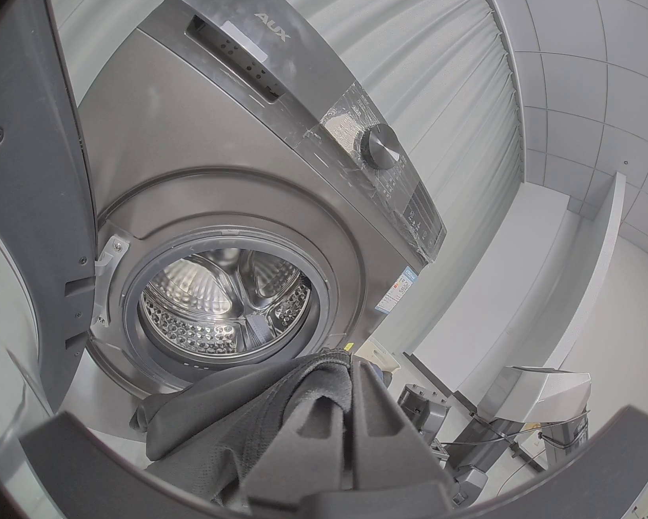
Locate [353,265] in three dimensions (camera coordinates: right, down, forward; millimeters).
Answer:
(48, 10, 337)

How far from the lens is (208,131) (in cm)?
16.3

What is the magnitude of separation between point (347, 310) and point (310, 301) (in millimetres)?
74

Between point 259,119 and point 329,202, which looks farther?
point 329,202

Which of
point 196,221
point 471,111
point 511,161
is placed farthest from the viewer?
point 511,161

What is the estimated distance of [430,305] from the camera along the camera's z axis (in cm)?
200.7

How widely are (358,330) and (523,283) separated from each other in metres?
2.607

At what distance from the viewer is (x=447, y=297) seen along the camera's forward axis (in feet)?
7.067

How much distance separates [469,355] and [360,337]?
93.13 inches

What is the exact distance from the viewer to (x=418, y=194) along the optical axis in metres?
0.322

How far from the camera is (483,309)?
6.461ft

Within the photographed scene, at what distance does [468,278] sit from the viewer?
2201 millimetres

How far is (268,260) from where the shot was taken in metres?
0.598

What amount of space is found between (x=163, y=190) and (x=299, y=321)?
0.339m

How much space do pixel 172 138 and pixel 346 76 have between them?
0.202m

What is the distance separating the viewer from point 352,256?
1.074 ft

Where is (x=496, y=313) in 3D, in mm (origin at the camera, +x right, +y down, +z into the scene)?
(1998, 654, 1856)

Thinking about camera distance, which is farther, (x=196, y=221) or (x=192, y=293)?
(x=192, y=293)

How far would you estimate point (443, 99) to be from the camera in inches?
33.88

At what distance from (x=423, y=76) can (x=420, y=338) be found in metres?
2.643

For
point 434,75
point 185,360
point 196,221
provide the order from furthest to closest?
point 434,75, point 185,360, point 196,221

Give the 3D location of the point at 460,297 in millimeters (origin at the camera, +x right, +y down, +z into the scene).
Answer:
(1679, 492, 2194)

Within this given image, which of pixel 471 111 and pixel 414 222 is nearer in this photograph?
pixel 414 222
